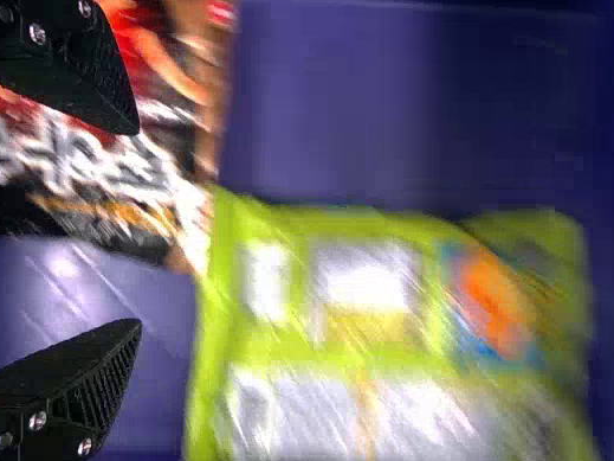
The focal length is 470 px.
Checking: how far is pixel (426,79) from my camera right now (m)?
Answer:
approx. 0.305 m
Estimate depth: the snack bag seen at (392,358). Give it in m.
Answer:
approx. 0.257 m
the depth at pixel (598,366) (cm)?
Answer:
approx. 27.8 cm
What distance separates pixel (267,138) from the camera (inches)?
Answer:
approx. 11.9 in
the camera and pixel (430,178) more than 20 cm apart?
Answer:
yes
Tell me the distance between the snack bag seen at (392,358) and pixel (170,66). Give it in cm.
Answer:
approx. 20.5 cm
